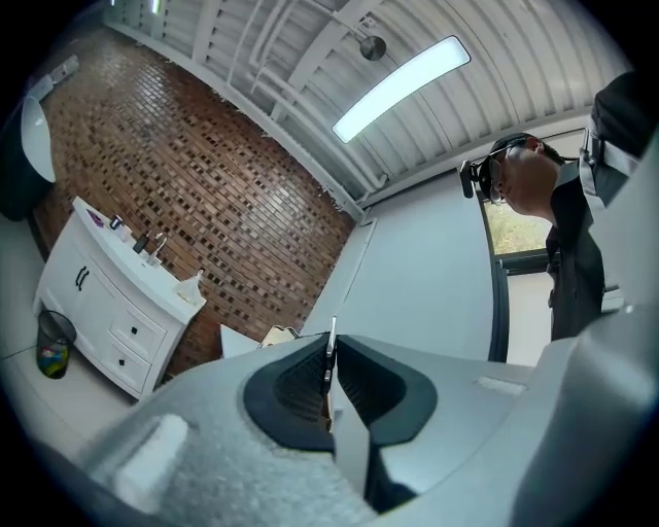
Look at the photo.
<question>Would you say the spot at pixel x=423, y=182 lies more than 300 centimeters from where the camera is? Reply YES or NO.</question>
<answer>NO</answer>
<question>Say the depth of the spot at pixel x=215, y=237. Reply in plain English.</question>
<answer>The photo places the spot at pixel x=215, y=237 at a depth of 104.5 centimeters.</answer>
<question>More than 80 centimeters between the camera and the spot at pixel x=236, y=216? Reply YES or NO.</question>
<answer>YES</answer>
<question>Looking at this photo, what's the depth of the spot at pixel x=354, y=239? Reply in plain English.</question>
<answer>The camera is separated from the spot at pixel x=354, y=239 by 176.7 centimeters.</answer>
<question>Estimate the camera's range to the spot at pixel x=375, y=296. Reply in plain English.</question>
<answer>The spot at pixel x=375, y=296 is at a depth of 102.3 centimeters.</answer>
